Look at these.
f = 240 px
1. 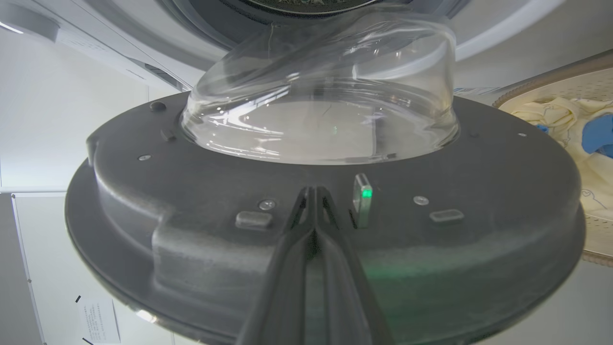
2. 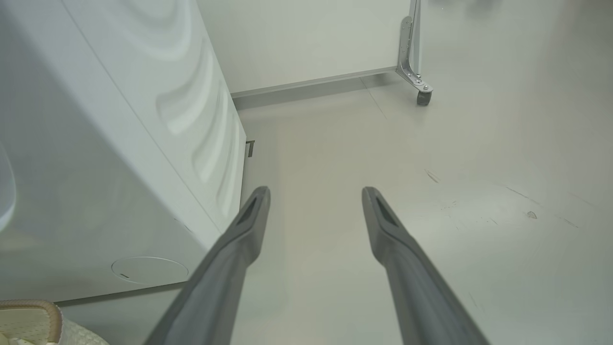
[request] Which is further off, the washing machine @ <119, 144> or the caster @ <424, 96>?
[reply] The caster.
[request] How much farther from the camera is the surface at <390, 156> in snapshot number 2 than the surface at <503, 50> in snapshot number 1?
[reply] 0.340 m.
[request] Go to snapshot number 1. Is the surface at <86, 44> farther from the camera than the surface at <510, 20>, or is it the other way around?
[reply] The surface at <86, 44>.
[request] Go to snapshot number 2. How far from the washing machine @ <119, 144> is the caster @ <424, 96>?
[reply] 0.811 m.
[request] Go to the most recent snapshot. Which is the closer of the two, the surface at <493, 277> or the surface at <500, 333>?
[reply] The surface at <500, 333>.
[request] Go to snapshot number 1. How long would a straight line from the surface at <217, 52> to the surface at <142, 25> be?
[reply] 0.092 m.
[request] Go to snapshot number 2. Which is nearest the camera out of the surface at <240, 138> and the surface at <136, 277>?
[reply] The surface at <136, 277>.
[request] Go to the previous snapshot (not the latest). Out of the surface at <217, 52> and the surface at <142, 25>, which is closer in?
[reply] The surface at <142, 25>.
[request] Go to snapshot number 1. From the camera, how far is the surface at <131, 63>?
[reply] 0.356 m.
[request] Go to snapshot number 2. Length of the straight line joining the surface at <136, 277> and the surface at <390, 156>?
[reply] 0.610 m.
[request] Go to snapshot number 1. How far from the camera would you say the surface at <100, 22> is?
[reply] 0.244 m.
